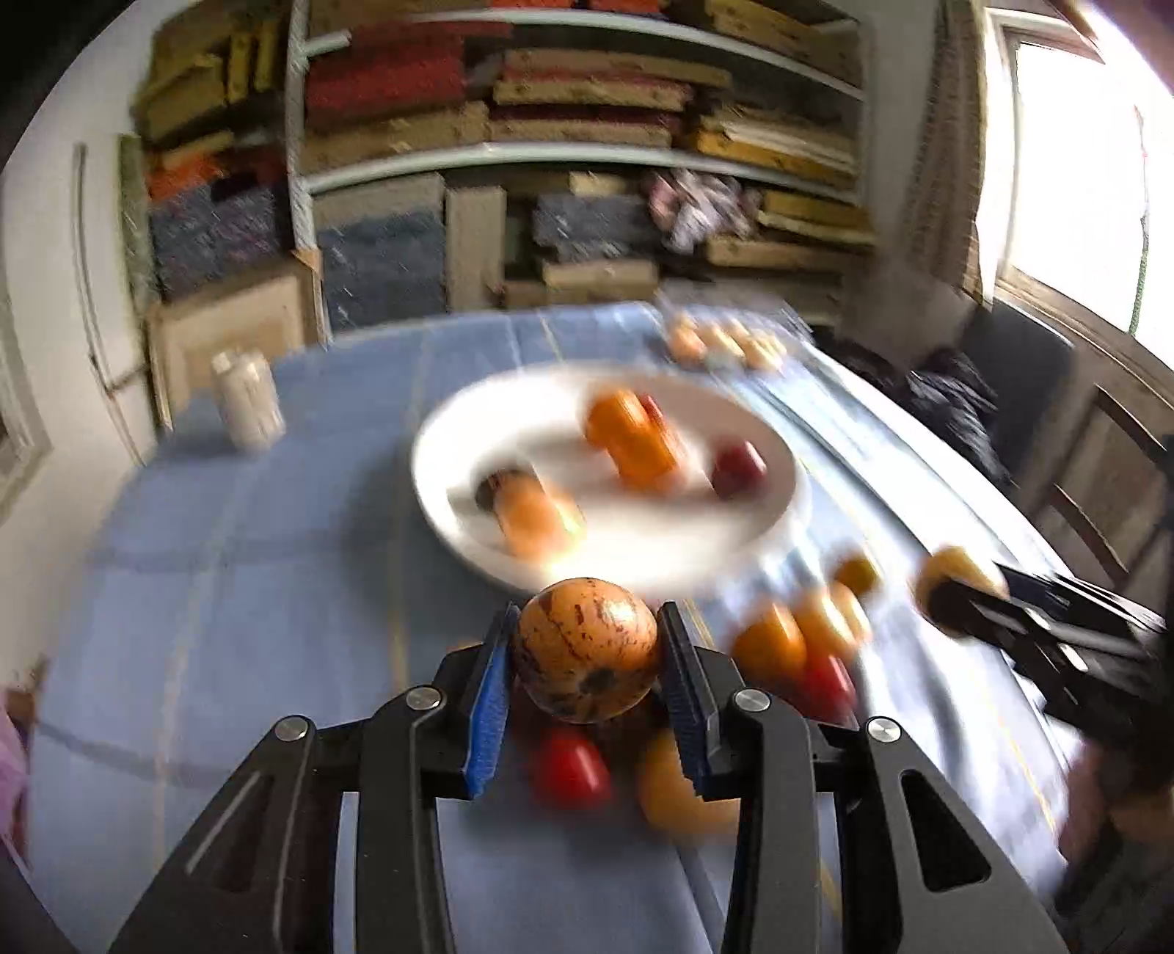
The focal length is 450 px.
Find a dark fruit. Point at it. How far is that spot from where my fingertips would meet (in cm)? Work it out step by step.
Where the fingertips would meet: at (589, 617), depth ≈ 13.1 cm
Dark fruit: at (739, 468), depth ≈ 27.4 cm
Ahead = object depth - fingertip depth = 27.4 - 13.1 = 14.3 cm
Right of the fingertips ≈ 9.5 cm
Down from the fingertips ≈ -5.4 cm
Distance = √(ahead² + right² + down²) = √(14.3² + 9.5² + (-5.4)²) = 18.0 cm
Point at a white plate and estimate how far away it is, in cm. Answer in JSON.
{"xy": [662, 548], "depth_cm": 25.9}
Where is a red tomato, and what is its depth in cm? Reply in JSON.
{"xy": [572, 776], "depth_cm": 13.8}
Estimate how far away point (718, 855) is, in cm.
13.5
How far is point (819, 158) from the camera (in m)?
1.066
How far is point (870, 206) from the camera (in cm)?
118.9
